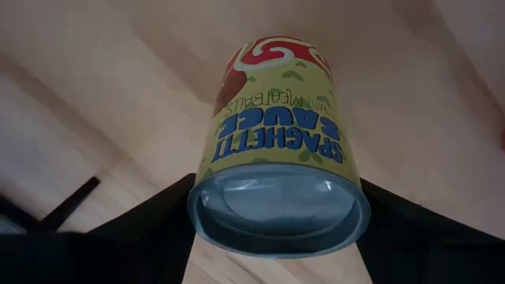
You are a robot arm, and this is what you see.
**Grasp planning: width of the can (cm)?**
I'd estimate 5.4 centimeters.

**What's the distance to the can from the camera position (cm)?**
Its depth is about 9.6 centimeters.

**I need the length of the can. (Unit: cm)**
9.6 centimeters end to end.

